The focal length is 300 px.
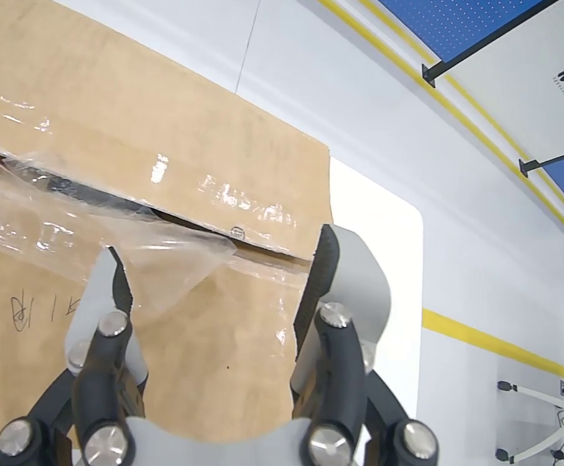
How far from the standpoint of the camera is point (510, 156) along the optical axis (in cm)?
270.6

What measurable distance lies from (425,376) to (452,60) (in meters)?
1.970

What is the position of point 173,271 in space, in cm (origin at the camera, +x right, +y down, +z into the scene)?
(-5.7, 2.2, 15.2)

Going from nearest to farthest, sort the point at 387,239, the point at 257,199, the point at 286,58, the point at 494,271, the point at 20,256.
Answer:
the point at 20,256, the point at 257,199, the point at 387,239, the point at 286,58, the point at 494,271

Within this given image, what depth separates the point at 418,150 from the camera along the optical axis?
1.890 m

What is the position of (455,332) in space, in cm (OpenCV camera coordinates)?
(84.1, 50.3, 163.1)

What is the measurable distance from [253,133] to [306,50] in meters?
1.540

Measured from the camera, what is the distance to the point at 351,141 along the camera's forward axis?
154.2 cm

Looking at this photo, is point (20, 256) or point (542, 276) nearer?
point (20, 256)

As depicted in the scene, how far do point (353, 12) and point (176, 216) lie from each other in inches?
86.20

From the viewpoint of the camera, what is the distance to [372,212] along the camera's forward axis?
564mm

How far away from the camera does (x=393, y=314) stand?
1.752ft

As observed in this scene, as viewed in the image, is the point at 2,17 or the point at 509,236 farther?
the point at 509,236

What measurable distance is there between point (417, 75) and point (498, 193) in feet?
3.406

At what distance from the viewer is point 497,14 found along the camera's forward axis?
1.832 metres

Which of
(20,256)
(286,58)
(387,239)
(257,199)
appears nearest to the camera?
(20,256)

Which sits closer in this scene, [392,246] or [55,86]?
[55,86]

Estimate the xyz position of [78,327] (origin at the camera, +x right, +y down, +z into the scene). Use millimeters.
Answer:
(-59, 28, 79)

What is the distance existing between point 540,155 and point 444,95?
1.198 m

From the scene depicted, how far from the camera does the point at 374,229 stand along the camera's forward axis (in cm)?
55.5

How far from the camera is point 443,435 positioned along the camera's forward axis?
1405 mm

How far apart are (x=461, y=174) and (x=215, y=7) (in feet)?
5.842

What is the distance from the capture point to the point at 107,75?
17.1cm
